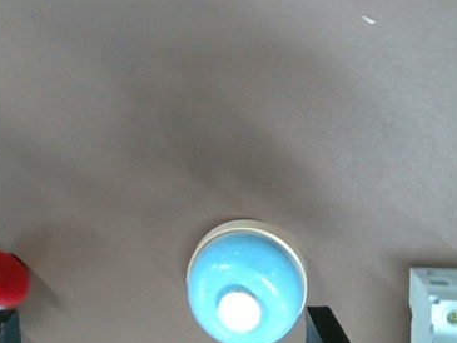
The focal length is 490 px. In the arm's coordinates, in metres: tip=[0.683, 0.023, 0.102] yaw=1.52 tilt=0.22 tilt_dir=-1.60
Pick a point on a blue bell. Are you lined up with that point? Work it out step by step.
Blue bell: pixel (247, 284)
Going straight down, the gripper lands at: (209, 235)
Offset right in the image: about 0.022 m
Offset up in the image: about -0.015 m
Image right, in the arm's axes = (cos(yaw), sin(yaw)) = (cos(1.52), sin(1.52)) = (0.051, 0.999)
Image up, in the arm's axes = (-sin(yaw), cos(yaw)) = (-0.999, 0.051)
Move = offset right * image right + offset up * image up = 0.022 * (0.051, 0.999) + (-0.015) * (-0.999, 0.051) = (0.016, 0.021) m
Goal = tip + move = (0.683, 0.023) + (0.016, 0.021) = (0.699, 0.044) m
Distance to move = sqrt(0.016^2 + 0.021^2) = 0.026 m
Lined up (within 0.02 m)? 0.026 >= 0.02, so no
